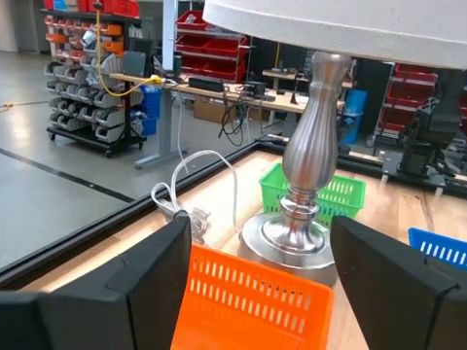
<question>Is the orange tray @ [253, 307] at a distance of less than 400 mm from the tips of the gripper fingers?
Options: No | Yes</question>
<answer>Yes</answer>
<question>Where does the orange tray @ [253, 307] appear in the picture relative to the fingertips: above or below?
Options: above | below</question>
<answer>below</answer>
